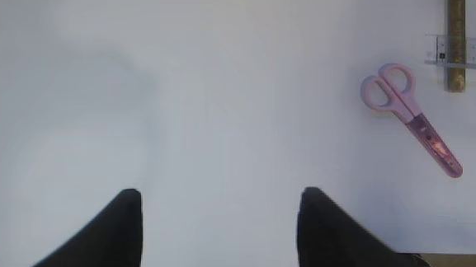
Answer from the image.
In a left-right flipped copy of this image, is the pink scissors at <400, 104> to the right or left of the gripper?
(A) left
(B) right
A
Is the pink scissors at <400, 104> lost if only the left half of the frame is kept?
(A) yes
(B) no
A
